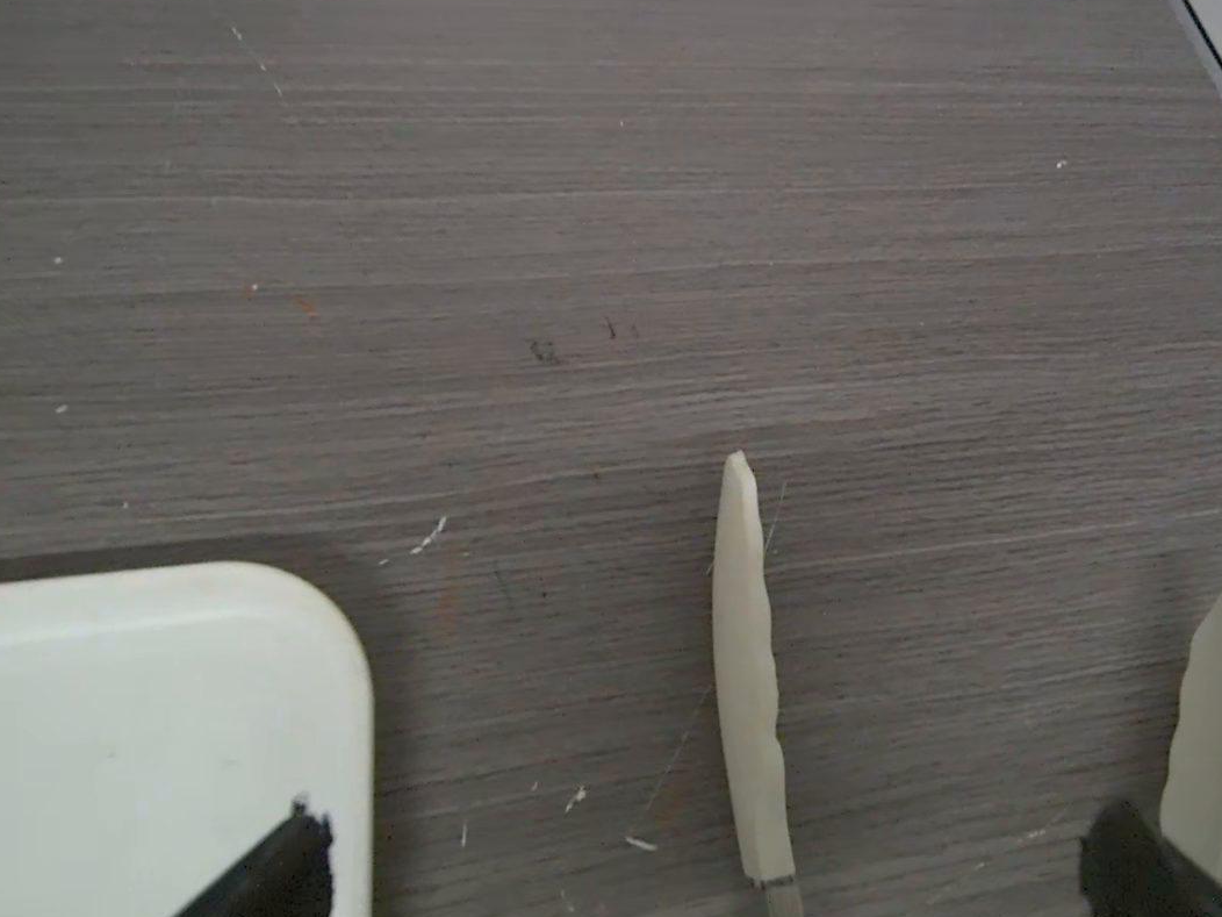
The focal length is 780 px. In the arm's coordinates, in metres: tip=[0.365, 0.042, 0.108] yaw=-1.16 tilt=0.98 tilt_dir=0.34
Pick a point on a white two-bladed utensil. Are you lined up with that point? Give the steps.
White two-bladed utensil: at (745, 670)
Where the gripper would land if lowered vertically: (668, 868)
Error right in the picture: about 0.014 m
Error up in the picture: about 0.035 m
Picture right, in the arm's axes = (cos(yaw), sin(yaw)) = (cos(-1.16), sin(-1.16)) = (0.399, -0.917)
Picture up, in the arm's axes = (-sin(yaw), cos(yaw)) = (0.917, 0.399)
Move = error right * picture right + error up * picture up = 0.014 * (0.399, -0.917) + 0.035 * (0.917, 0.399) = (0.038, 0.001) m
Target = tip + move = (0.365, 0.042) + (0.038, 0.001) = (0.403, 0.043) m
Distance to move = sqrt(0.038^2 + 0.001^2) = 0.038 m
Lined up (within 0.02 m)? 0.038 >= 0.02, so no
